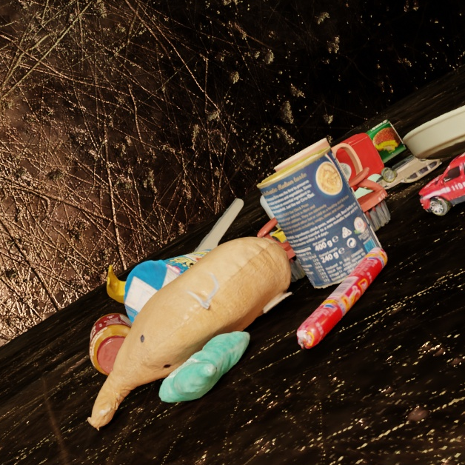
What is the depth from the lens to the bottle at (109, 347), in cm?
78.1
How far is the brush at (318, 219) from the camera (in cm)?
72.9
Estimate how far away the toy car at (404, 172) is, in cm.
89.3
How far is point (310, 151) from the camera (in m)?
0.915
